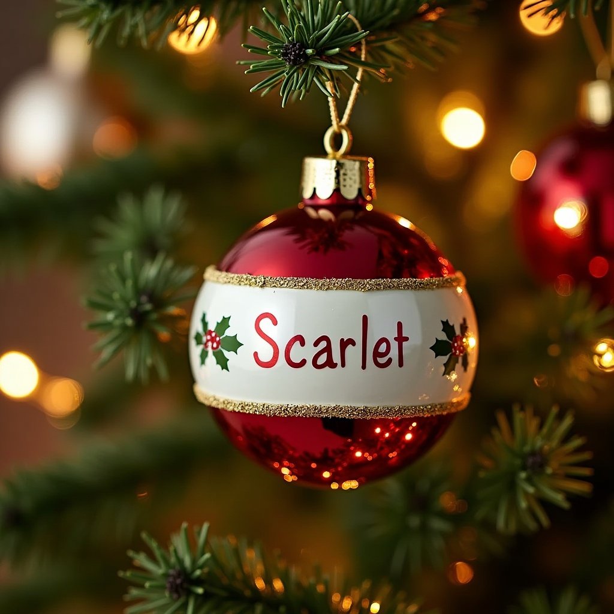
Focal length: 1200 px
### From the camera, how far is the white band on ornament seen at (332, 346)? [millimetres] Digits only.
320

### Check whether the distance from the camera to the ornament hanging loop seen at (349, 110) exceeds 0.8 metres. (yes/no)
no

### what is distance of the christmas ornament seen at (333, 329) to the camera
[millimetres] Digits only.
320

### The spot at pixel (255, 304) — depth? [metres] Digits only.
0.329

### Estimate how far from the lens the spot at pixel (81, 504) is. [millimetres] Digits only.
458

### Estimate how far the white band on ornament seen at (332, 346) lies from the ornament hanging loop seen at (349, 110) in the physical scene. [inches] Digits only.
2.8

